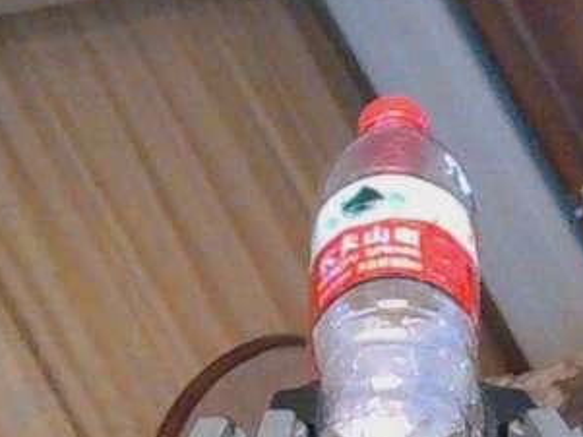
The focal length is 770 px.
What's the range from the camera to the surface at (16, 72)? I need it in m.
2.502 m
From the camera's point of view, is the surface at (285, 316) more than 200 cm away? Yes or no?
yes
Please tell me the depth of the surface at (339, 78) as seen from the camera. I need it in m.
3.145 m
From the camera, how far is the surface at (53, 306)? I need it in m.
2.288 m
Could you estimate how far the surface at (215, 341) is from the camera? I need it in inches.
98.0 in
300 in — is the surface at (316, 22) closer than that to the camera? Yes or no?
yes
